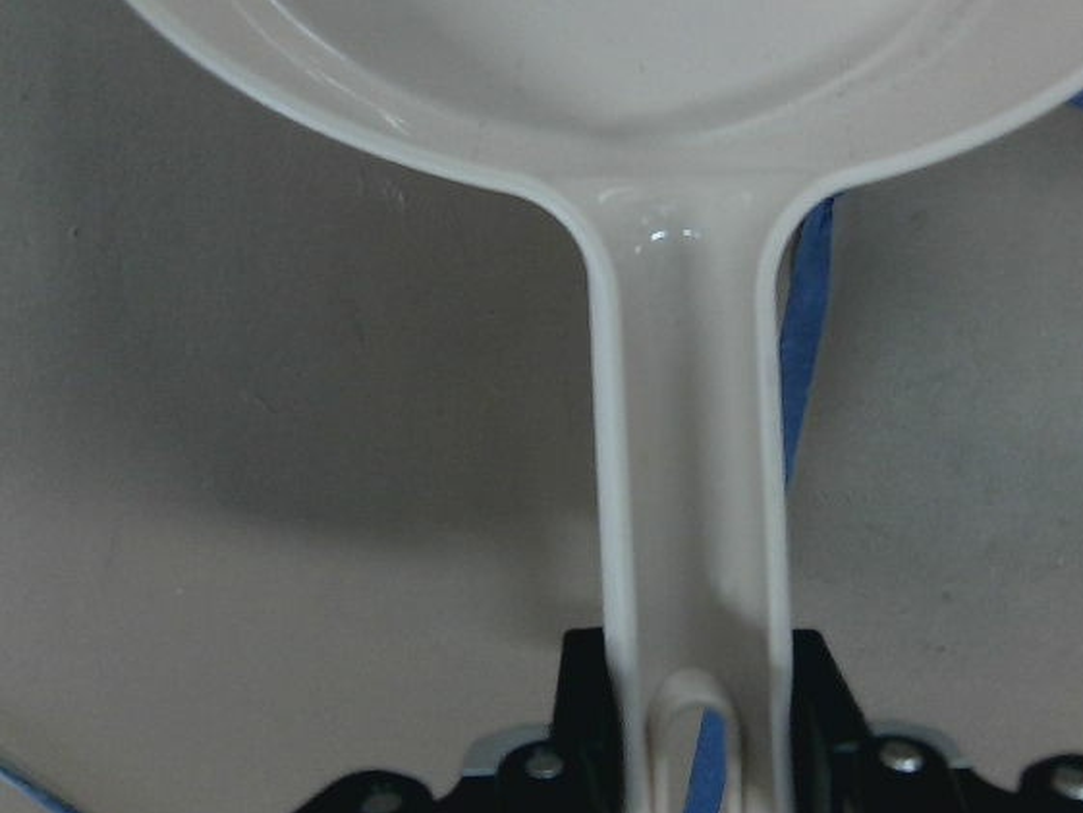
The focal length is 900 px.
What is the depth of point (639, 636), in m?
0.138
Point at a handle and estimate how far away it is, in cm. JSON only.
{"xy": [680, 255], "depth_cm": 15.1}
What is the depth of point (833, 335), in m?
0.219
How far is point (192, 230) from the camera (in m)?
0.198
